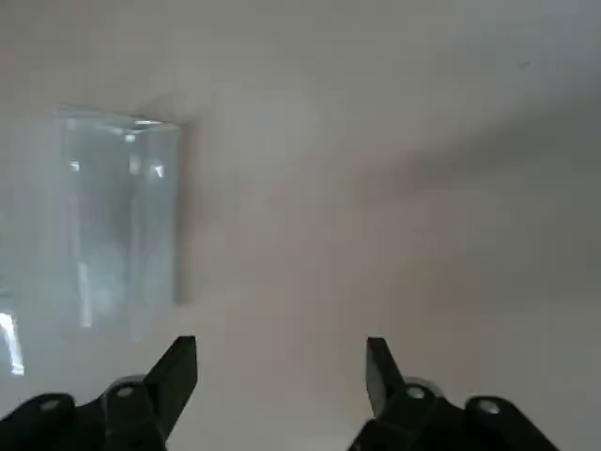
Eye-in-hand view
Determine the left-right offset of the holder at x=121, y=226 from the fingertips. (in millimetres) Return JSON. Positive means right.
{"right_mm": -216}
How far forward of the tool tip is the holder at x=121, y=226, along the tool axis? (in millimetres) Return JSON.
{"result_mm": 285}
